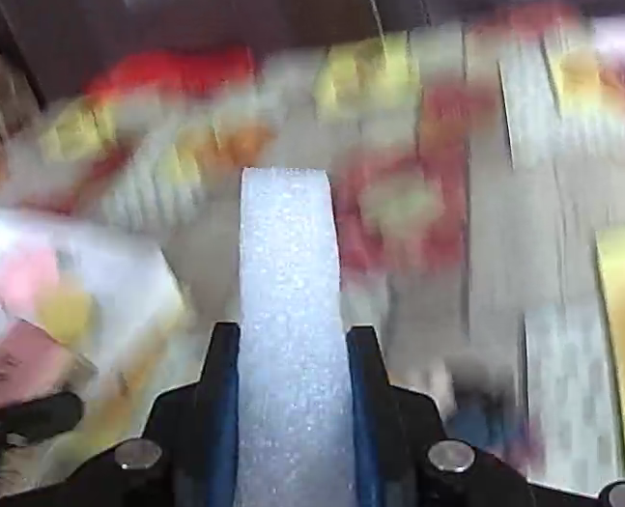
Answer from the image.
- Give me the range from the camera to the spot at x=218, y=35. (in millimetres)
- Roughly 1015 mm.
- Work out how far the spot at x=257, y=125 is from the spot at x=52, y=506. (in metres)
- That's roughly 0.594 m.
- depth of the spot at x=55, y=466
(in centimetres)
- Looks like 35.8 cm.
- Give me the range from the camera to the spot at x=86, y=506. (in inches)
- The depth is 2.7 in.
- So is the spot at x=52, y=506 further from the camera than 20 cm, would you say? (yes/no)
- No.
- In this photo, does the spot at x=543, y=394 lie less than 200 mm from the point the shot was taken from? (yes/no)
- No.
